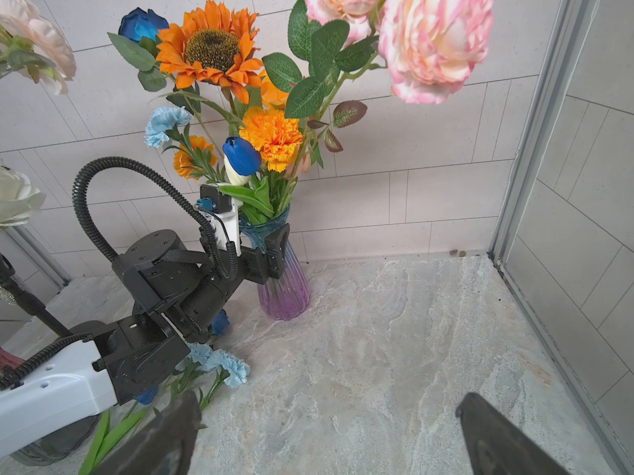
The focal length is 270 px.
> Tell me: the point at (144, 308) or the point at (589, 154), which is nearer the camera?
point at (144, 308)
> How far is the point at (124, 258) from where the picture was taken in cm?
29.3
> distance from the point at (589, 154) to the point at (338, 377) in cm?
49.2
> Would you say the point at (56, 156) sits under 100 centimetres away from the camera? (yes/no)
yes
